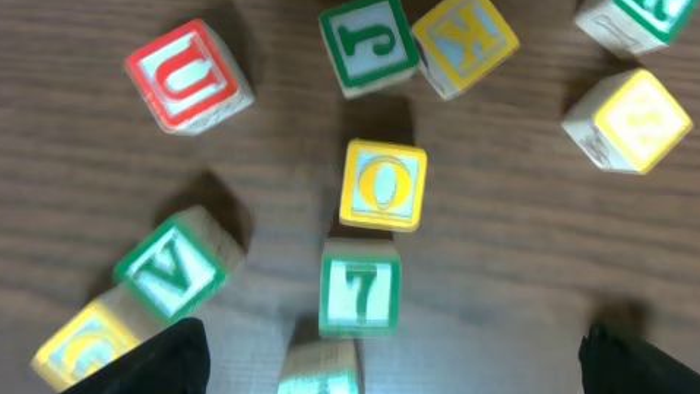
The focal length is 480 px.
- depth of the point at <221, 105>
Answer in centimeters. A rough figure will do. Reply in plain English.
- I'd say 18 centimetres.
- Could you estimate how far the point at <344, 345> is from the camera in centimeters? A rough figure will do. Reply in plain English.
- I'd say 20 centimetres.
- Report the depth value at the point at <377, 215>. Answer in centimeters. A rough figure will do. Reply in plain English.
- It's 18 centimetres away.
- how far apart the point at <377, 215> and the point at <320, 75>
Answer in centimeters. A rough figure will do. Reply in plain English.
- Somewhere around 7 centimetres.
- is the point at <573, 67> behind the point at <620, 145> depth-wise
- yes
